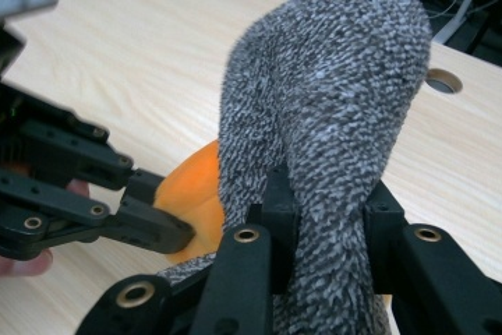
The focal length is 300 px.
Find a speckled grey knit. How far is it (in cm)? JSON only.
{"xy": [324, 105], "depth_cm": 8.5}
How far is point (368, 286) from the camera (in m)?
0.073
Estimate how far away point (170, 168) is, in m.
0.270
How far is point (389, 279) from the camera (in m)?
0.077
